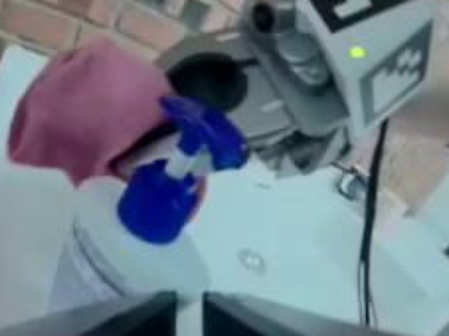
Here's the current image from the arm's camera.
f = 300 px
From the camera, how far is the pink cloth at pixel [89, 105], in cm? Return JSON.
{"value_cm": 13.8}
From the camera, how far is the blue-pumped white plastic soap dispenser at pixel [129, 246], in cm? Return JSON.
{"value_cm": 12.1}
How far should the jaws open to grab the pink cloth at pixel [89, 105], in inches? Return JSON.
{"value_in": 2.3}
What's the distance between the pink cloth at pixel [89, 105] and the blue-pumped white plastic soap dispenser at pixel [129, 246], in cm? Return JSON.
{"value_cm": 6.8}
